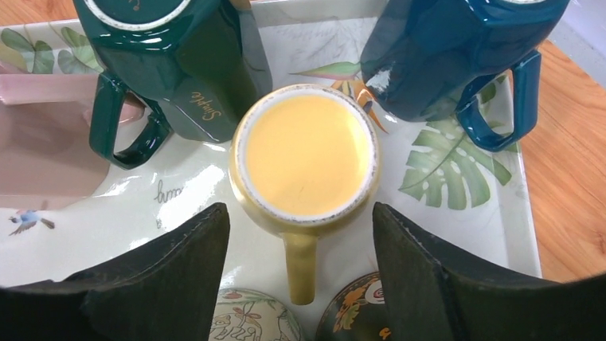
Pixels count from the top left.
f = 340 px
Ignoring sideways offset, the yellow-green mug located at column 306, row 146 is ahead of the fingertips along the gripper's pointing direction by 10mm.
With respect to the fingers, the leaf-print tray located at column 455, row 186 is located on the right.
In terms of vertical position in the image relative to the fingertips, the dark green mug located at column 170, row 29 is further up.
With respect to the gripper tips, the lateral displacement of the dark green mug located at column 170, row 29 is 45mm to the left.
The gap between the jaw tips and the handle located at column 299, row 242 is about 17mm.
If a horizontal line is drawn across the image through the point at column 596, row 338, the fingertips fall above it.
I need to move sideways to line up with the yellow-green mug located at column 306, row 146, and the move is 8mm to the right.
